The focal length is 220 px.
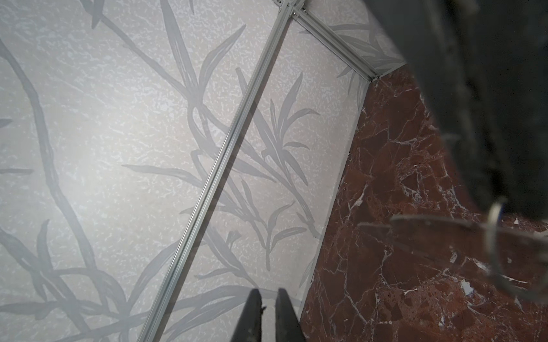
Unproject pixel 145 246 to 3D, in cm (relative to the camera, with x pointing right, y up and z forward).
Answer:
(-31.9, -17.4, 52.3)

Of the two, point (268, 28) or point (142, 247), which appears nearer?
point (142, 247)

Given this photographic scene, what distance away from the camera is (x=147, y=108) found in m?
0.551

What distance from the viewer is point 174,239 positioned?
552mm

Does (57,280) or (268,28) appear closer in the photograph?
(57,280)

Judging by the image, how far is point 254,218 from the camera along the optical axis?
0.648 meters

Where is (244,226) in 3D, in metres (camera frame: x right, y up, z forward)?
(-0.089, -0.153, 0.633)

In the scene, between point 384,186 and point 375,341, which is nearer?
point 375,341

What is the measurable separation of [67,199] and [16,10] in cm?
39.1

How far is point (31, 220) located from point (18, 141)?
0.158 metres

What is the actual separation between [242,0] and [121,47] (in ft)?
1.244

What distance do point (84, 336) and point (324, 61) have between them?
995mm

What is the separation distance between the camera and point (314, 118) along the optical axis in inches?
30.25

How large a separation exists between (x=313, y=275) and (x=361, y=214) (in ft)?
0.759

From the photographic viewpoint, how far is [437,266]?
1.313 feet

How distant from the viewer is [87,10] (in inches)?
20.19

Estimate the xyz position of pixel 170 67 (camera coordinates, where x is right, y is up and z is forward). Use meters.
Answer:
(-0.279, 0.259, 0.583)

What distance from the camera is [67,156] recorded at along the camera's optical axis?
47.5 centimetres

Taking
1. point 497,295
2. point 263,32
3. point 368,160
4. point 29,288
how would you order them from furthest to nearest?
1. point 263,32
2. point 368,160
3. point 29,288
4. point 497,295

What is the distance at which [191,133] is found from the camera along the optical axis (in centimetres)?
59.3

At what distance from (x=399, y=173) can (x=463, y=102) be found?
582 millimetres

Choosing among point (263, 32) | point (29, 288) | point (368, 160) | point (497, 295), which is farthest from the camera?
point (263, 32)

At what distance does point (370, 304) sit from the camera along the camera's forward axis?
475 millimetres
